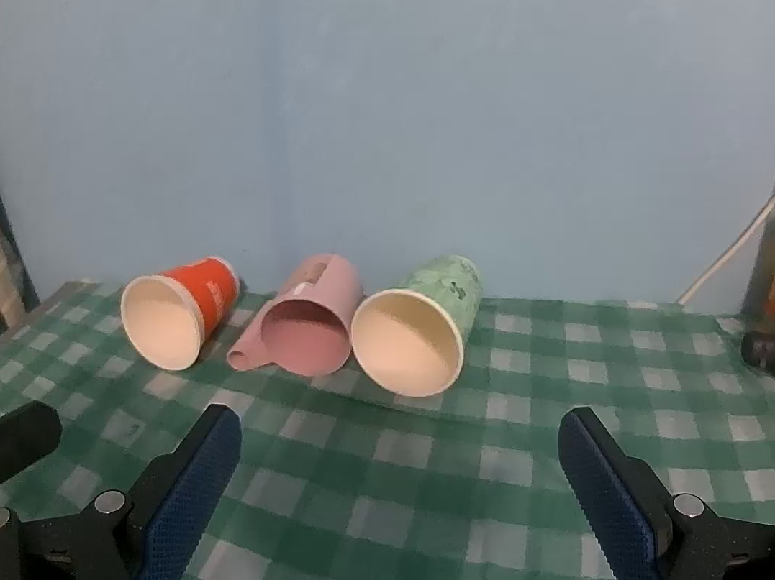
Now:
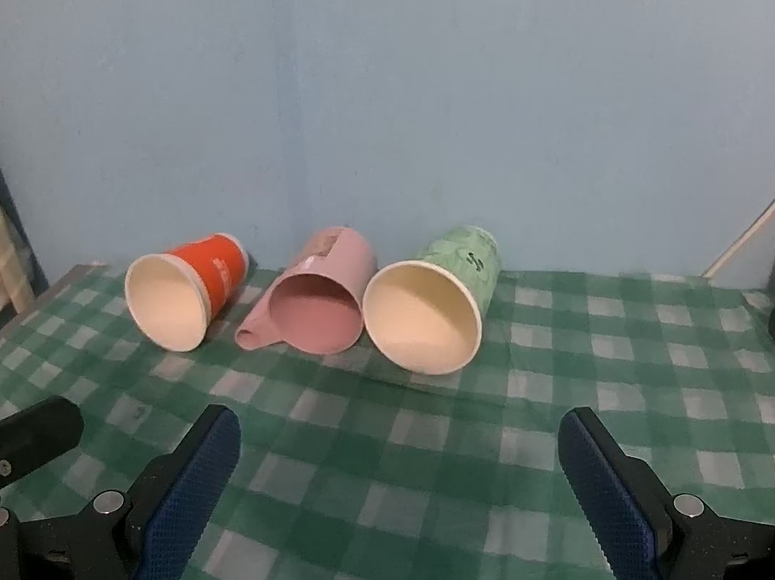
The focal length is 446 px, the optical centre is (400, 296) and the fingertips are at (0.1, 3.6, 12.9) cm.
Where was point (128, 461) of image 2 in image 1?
[123, 475]
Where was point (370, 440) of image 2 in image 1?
[356, 457]
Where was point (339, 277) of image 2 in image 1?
[328, 302]
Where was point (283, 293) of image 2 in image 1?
[274, 317]
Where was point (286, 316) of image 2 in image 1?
[276, 339]
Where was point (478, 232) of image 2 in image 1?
[460, 261]
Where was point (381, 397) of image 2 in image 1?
[367, 417]
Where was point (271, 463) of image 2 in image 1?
[262, 477]
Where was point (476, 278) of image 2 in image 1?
[458, 306]
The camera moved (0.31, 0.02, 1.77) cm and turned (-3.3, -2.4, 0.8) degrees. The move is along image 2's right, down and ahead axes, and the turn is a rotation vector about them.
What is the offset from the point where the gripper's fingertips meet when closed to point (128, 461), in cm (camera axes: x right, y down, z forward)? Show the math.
Same point in image 1: (123, 475)
Lens distortion: too large to triangulate
Depth: about 24.5 cm
Right of the camera: about -18.4 cm
Down from the camera: about 11.1 cm
Offset = (right, down, depth) - fingertips = (-18.4, 11.1, 24.5) - (0.1, 3.6, 12.9) = (-18.5, 7.5, 11.6) cm
Is that point where the fingertips would close? no
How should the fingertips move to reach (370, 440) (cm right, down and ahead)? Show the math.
Same point in image 1: (356, 457)
Lens distortion: too large to triangulate
Depth: about 26.8 cm
Right of the camera: about -1.8 cm
Down from the camera: about 9.0 cm
Offset = (right, down, depth) - fingertips = (-1.8, 9.0, 26.8) - (0.1, 3.6, 12.9) = (-1.9, 5.4, 13.9) cm
Is that point where the fingertips would close? no
